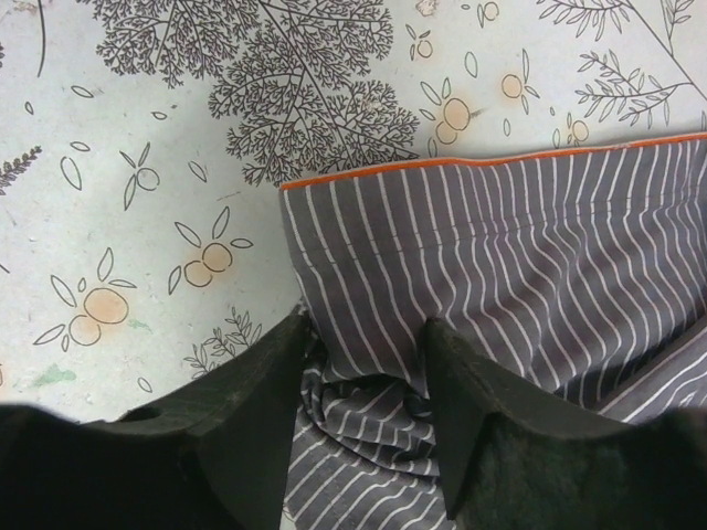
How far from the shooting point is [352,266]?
0.458 ft

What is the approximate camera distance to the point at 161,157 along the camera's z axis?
0.148 metres

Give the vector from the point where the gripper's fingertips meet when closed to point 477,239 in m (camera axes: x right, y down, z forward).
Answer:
(0.037, -0.028, 0.006)

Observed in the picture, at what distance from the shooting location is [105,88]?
0.466 ft

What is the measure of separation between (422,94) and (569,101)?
2.36 inches

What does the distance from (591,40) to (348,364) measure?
15.1cm

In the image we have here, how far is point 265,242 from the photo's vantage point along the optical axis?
0.160 metres

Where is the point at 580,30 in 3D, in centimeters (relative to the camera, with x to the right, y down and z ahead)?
(8.5, -8.8, 17.7)

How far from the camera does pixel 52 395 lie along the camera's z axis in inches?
5.93

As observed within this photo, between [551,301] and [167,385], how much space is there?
132 mm

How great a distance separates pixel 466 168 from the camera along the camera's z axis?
0.154 metres

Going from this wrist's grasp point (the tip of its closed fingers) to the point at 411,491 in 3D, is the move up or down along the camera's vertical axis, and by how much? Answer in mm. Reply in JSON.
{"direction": "down", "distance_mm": 57}

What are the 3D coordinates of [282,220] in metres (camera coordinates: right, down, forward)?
(-0.021, -0.013, 0.144)

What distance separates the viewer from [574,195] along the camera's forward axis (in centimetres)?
17.7

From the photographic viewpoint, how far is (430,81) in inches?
6.52

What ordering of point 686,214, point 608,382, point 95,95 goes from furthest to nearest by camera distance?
point 686,214, point 608,382, point 95,95

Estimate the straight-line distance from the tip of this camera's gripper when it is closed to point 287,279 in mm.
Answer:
32

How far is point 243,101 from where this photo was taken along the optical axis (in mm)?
152

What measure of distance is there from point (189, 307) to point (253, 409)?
89 millimetres

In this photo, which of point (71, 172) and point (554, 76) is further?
point (554, 76)

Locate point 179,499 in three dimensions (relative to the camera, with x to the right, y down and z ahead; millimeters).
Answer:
(-16, 22, 45)

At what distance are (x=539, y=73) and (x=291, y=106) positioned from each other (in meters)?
0.093

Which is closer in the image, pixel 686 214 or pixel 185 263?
pixel 185 263

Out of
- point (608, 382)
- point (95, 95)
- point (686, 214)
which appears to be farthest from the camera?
point (686, 214)

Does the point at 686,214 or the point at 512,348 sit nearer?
the point at 512,348

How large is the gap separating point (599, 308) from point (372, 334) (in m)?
0.086

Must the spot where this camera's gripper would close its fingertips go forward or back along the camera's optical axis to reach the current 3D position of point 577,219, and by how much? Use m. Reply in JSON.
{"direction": "forward", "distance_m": 0.028}
